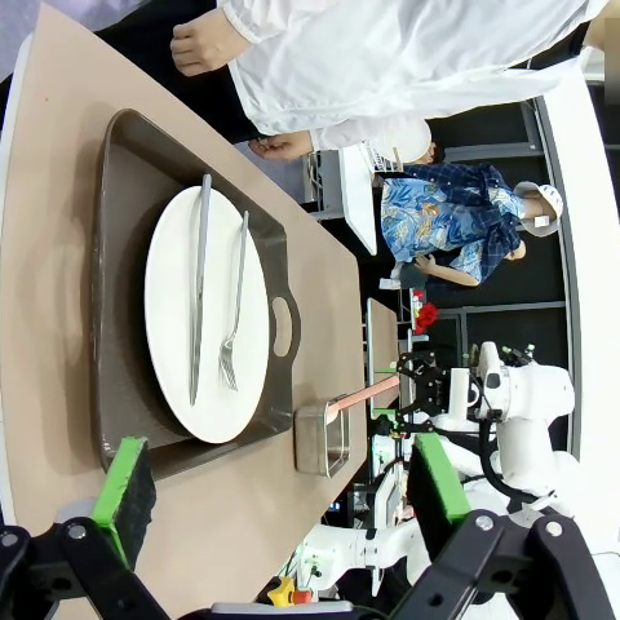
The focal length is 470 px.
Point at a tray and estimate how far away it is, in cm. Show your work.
Location: (145, 167)
Endpoints: (196, 156), (196, 465)
Span in pixels = 465 - 156 = 309 px
Physical span ≈ 28.6 cm
Depth = focal length * physical span / span in pixels = 470 * 28.6 / 309 = 43.5 cm
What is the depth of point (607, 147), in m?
3.747
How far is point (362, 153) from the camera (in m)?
1.677
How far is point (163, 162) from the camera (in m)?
0.406
